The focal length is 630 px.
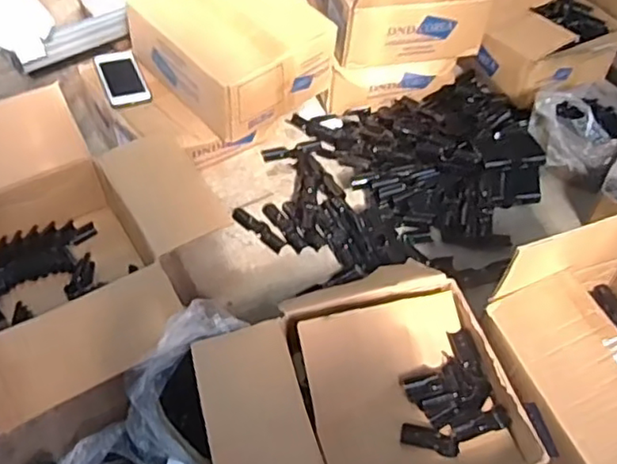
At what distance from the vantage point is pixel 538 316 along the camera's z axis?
0.906 meters

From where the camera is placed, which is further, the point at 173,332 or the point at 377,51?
the point at 377,51

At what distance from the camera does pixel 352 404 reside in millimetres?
872

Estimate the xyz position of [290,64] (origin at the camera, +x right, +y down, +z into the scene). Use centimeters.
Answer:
(-3.3, -30.2, 118.8)

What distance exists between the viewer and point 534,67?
4.397 ft

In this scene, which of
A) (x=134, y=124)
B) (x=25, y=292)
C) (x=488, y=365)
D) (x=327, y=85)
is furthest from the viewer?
(x=327, y=85)

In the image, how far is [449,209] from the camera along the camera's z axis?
120.2cm

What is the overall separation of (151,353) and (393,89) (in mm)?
794

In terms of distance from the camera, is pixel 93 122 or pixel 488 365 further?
pixel 93 122

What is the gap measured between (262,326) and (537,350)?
1.297 ft

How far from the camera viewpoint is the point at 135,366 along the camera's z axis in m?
0.903

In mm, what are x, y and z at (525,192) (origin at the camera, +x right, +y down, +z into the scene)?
(427, -74, 1238)

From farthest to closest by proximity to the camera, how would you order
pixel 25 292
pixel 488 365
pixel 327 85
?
pixel 327 85
pixel 25 292
pixel 488 365

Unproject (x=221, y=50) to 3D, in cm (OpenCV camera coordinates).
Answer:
(-15.6, -32.3, 117.4)

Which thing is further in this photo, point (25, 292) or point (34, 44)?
point (34, 44)

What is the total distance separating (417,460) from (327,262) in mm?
422

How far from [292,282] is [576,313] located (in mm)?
481

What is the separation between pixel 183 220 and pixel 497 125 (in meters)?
0.687

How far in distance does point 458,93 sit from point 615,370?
78.0 cm

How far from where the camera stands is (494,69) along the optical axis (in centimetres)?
142.7

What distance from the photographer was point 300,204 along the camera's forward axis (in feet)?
4.052

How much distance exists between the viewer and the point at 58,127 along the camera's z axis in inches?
43.99

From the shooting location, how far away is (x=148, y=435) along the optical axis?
885mm
